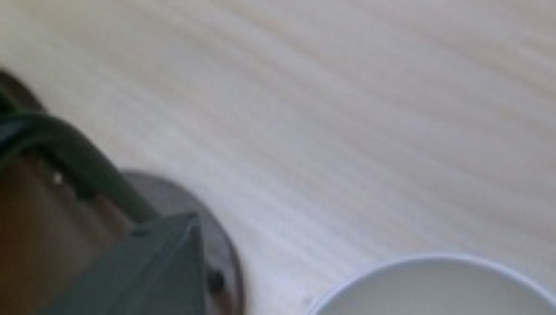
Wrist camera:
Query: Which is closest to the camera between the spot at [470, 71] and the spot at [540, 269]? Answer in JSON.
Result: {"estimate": "spot at [540, 269]"}
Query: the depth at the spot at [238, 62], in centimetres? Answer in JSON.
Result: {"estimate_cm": 27.2}
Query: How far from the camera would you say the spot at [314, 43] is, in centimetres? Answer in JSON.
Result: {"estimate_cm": 27.0}
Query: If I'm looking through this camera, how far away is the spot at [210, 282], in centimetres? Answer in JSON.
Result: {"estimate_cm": 20.5}
